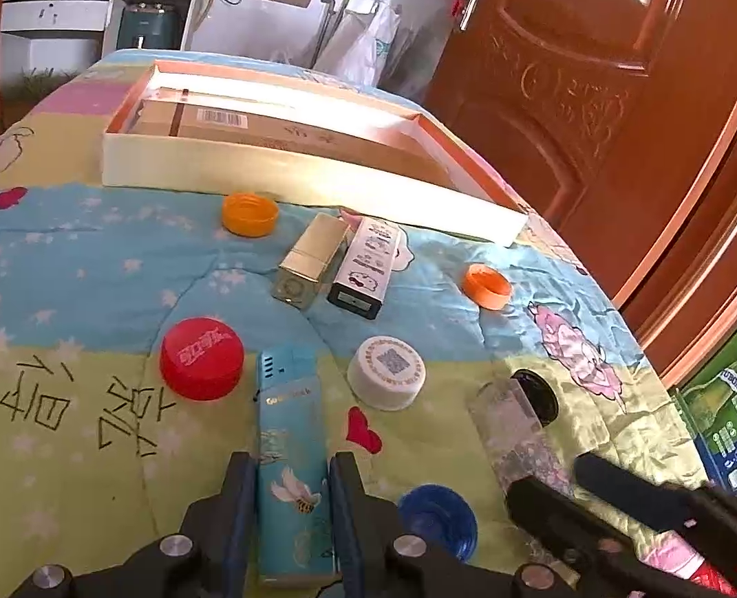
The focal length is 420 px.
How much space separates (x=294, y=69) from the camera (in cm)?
62.4

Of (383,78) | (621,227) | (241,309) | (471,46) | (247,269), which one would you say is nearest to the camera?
(241,309)

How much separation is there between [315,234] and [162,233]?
0.249 feet

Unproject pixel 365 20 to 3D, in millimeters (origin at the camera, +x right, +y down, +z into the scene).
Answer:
(39, -1051, 1343)

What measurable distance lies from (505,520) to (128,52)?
72.7 cm

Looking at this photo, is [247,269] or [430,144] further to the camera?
[430,144]

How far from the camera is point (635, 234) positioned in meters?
0.587

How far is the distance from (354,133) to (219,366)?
13.84 inches

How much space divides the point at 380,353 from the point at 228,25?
2.134m

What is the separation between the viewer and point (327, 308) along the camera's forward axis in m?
0.193

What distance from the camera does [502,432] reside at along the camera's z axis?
168 mm

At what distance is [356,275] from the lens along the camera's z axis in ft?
0.664

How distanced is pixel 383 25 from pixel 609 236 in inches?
45.68

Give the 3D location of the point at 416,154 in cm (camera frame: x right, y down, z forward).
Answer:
(5.3, -15.0, 42.0)

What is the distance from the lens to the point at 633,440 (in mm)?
216

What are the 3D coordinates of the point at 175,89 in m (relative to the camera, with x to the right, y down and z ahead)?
(-0.183, -0.222, 0.360)

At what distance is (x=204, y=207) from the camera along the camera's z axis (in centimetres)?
21.7

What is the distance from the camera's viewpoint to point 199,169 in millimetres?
218

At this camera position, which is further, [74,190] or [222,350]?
[74,190]

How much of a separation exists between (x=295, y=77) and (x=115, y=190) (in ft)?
1.515

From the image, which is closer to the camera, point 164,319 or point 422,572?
point 422,572

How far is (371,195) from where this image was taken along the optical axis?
0.868 feet

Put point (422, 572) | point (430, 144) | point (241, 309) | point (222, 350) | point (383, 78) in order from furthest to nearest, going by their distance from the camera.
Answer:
point (383, 78) → point (430, 144) → point (241, 309) → point (222, 350) → point (422, 572)
